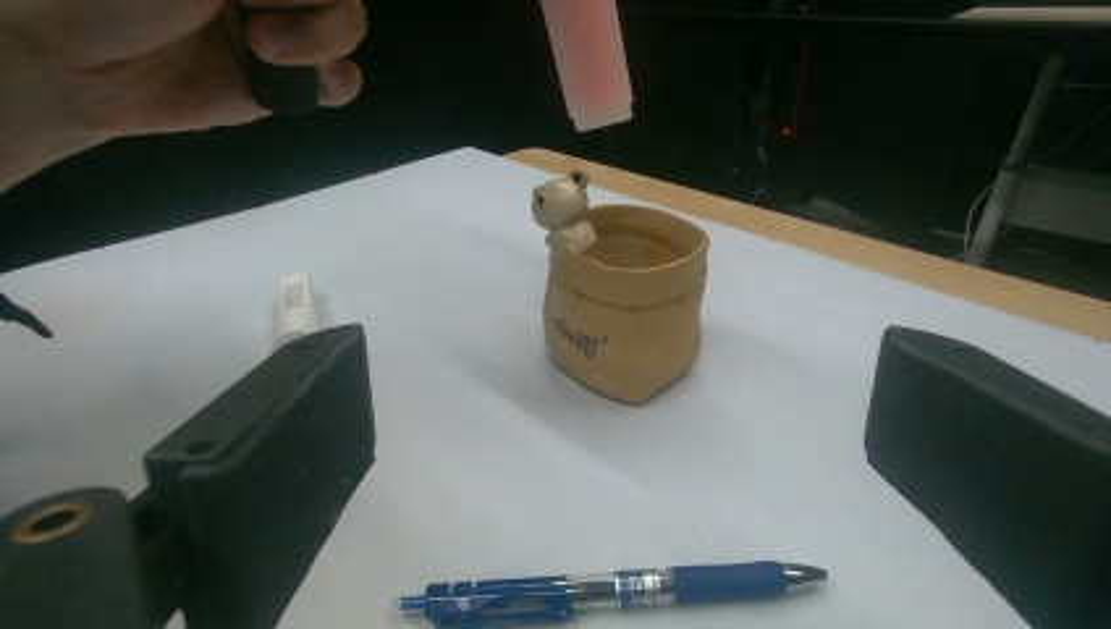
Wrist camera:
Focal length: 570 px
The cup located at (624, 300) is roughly 8 cm across.
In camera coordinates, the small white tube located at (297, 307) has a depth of 34 cm.
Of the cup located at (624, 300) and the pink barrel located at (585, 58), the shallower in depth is the pink barrel.
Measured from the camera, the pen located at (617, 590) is 19 cm away.
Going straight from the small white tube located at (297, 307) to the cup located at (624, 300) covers 20 cm.
